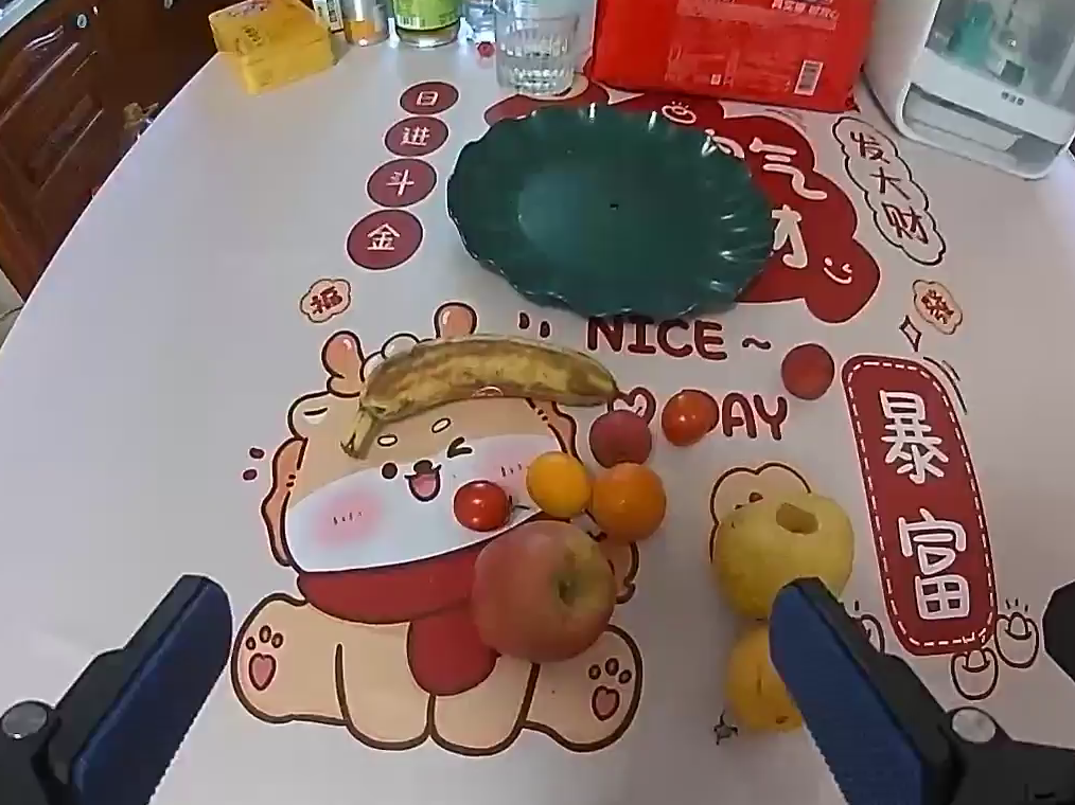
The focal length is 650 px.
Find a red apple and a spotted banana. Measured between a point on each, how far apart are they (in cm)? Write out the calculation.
Red apple: at (545, 594), depth ≈ 26.9 cm
Spotted banana: at (487, 377), depth ≈ 36.4 cm
Difference in the image plane ≈ 9.9 cm
Depth difference = 36.4 - 26.9 = 9.5 cm
Total distance = √(difference in the image plane² + depth difference²) = √(9.9² + 9.5²) = 13.7 cm
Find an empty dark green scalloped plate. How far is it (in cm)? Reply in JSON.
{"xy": [609, 208], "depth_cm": 47.0}
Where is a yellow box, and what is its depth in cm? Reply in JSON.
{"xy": [275, 38], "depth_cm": 57.6}
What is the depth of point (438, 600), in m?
0.322
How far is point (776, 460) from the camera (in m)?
0.362
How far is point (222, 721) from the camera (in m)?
0.284
